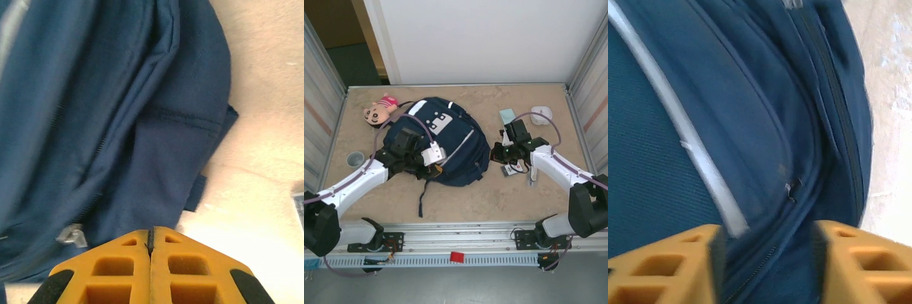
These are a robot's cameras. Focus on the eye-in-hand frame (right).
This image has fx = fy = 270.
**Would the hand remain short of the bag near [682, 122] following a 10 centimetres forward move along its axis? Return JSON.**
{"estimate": false}

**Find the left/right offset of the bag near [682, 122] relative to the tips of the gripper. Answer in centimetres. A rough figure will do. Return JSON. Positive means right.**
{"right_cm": -5}

